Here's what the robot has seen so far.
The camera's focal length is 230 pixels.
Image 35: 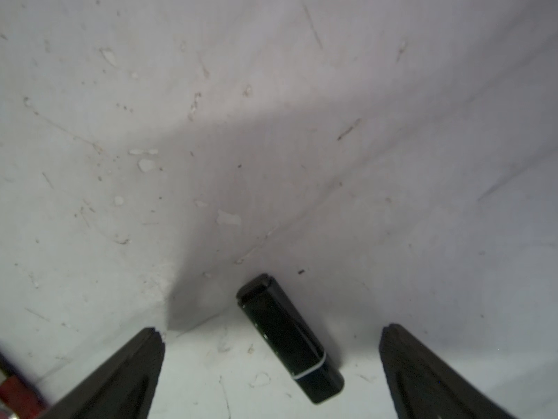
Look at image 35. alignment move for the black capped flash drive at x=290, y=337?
right by 0.8 cm, up by 0.3 cm
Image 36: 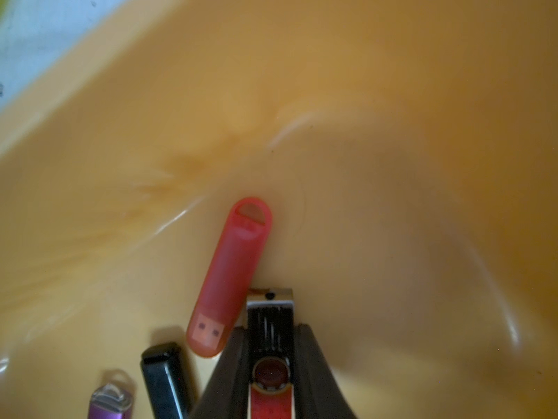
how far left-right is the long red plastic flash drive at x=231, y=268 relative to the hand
left by 1.5 cm
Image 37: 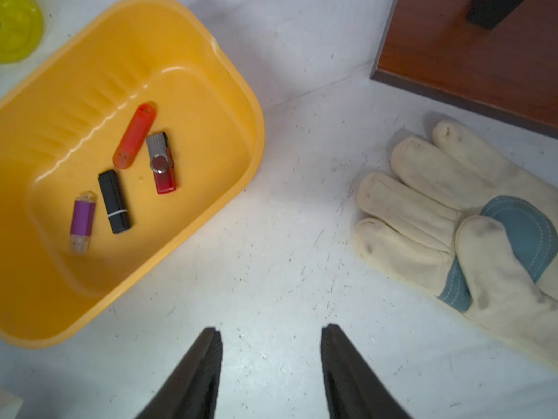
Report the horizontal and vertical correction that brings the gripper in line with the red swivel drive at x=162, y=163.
left by 10.2 cm, up by 2.3 cm
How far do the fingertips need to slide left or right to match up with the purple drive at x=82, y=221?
left by 18.0 cm
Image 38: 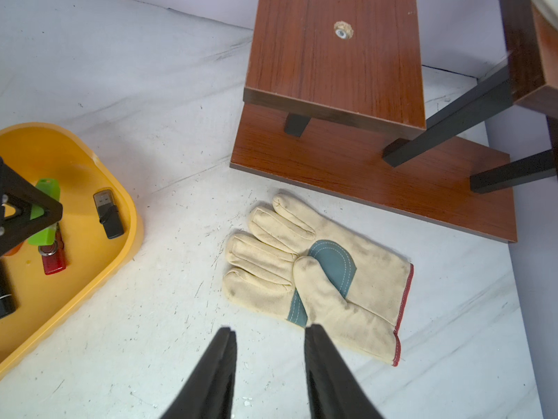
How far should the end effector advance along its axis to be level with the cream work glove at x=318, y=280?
15.9 cm
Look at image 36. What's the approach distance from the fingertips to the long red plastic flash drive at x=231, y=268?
0.9 cm
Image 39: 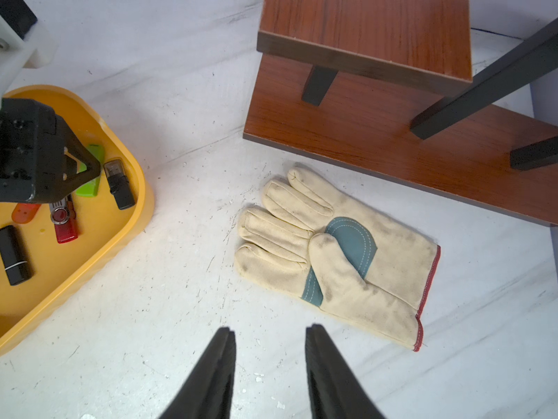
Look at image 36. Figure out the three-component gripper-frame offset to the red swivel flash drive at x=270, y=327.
left by 0.0 cm, up by 1.4 cm, back by 0.5 cm
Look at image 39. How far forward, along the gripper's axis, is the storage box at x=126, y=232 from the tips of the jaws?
11.1 cm
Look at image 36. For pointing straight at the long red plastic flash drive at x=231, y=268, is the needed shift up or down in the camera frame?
up
